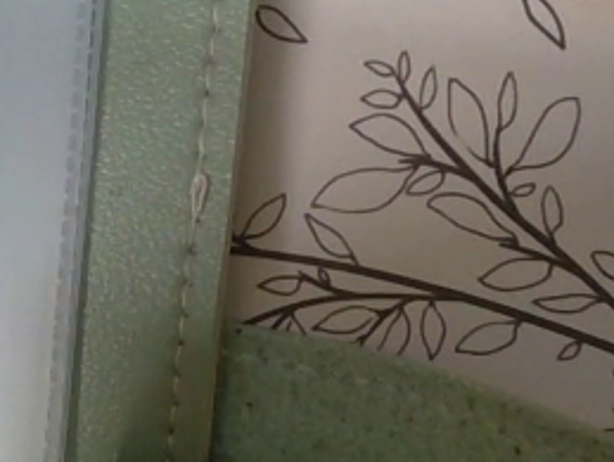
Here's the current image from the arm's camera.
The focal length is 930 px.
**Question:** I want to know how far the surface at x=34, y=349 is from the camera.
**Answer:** 3.6 in

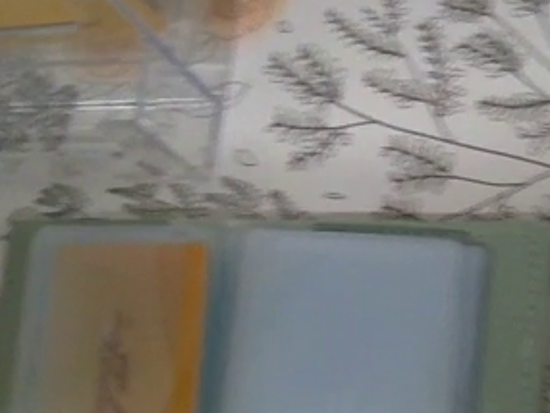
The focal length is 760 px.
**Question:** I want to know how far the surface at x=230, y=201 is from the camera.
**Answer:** 8.1 in

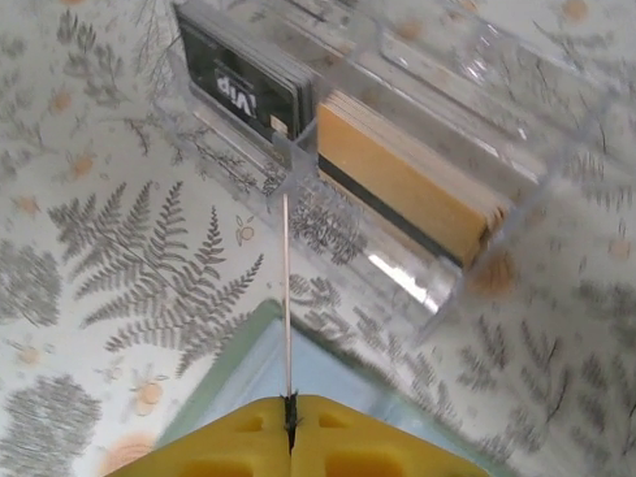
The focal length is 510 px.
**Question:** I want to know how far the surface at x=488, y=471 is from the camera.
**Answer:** 9.1 in

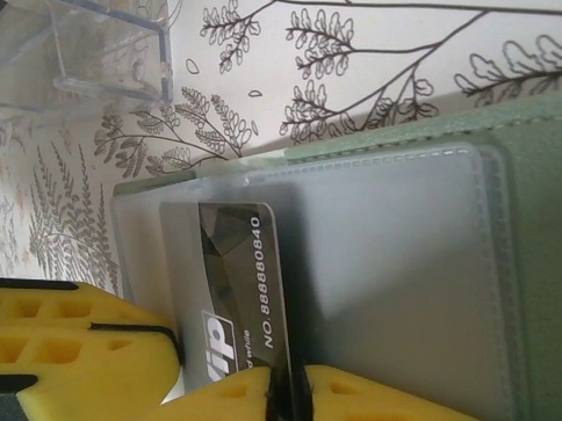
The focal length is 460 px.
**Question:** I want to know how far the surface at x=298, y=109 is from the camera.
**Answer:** 3.9 in

